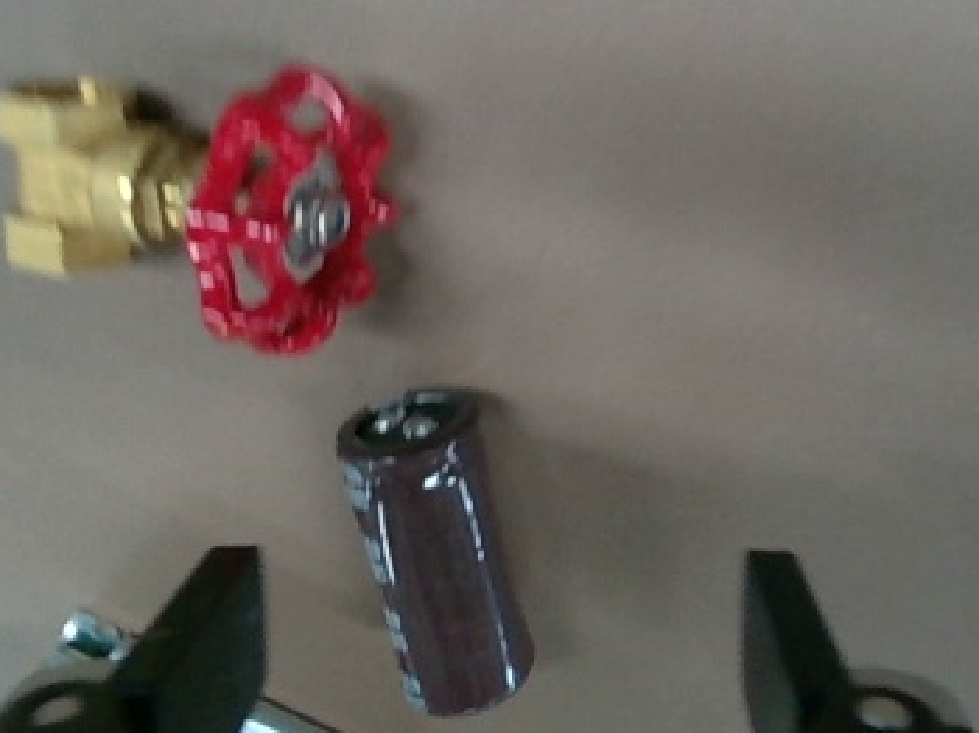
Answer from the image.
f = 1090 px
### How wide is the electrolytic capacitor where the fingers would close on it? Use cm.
2.7

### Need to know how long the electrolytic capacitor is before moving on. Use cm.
6.7

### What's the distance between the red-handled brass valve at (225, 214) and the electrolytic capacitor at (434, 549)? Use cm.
8.3

